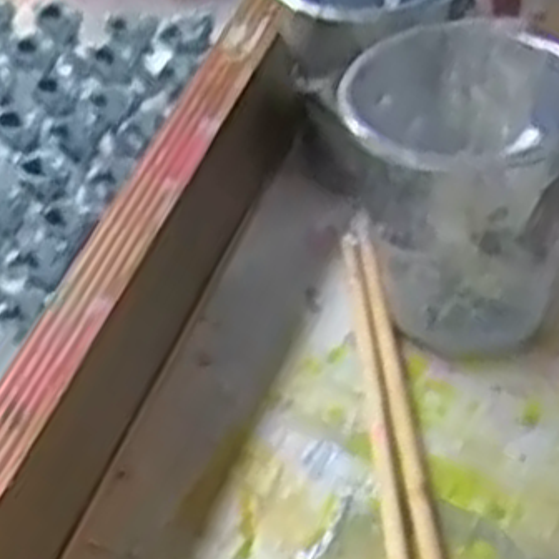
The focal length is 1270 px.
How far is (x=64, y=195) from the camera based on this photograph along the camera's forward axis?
39.3 cm

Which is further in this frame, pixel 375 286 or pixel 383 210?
pixel 375 286

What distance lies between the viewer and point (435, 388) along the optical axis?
14.35 inches

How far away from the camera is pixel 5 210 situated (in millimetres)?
392

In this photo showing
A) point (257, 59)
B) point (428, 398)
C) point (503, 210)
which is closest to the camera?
point (503, 210)

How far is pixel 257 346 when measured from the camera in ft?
1.260

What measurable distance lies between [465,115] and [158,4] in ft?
0.654

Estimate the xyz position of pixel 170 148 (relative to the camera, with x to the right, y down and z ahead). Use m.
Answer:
(-0.032, -0.039, 0.383)

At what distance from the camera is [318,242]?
16.24 inches

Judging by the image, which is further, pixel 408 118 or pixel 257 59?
pixel 257 59

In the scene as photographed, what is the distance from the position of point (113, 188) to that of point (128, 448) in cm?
8.5

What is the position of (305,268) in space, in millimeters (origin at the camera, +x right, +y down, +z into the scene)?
(8, -3, 405)

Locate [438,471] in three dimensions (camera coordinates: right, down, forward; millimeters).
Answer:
(43, 52, 344)

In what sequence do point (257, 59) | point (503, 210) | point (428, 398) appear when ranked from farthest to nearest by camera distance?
point (257, 59) → point (428, 398) → point (503, 210)

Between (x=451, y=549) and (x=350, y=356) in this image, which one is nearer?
(x=451, y=549)

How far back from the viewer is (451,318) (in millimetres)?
360

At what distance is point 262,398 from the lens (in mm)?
371

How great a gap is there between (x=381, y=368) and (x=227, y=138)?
0.381 feet

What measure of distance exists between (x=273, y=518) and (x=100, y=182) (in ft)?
0.400

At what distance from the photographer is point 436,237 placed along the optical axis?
336 mm

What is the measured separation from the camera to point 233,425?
364 mm

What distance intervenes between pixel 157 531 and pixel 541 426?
0.361 feet

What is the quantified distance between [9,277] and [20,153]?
0.182 ft
